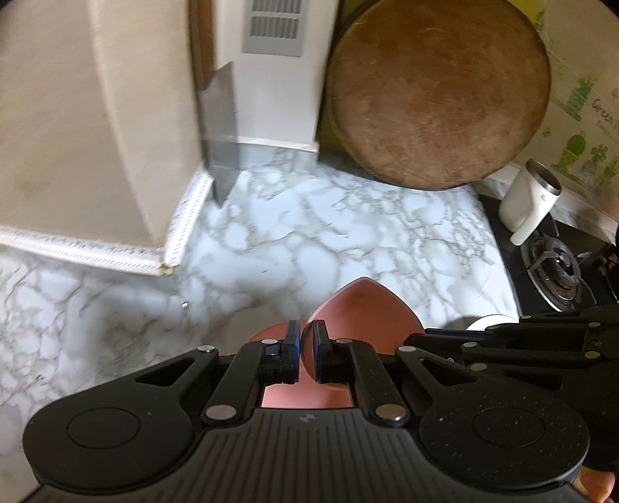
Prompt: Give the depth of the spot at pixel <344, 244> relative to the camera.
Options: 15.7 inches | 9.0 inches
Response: 15.7 inches

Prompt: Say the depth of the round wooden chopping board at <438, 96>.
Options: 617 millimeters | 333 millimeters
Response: 333 millimeters

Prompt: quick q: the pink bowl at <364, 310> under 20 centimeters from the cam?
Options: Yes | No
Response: Yes

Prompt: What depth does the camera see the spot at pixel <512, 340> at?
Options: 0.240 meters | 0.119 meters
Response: 0.119 meters

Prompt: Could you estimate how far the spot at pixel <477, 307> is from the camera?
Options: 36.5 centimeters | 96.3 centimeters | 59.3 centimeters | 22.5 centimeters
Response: 36.5 centimeters

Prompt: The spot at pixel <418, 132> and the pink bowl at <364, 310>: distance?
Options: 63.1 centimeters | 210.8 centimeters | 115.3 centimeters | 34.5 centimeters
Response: 34.5 centimeters

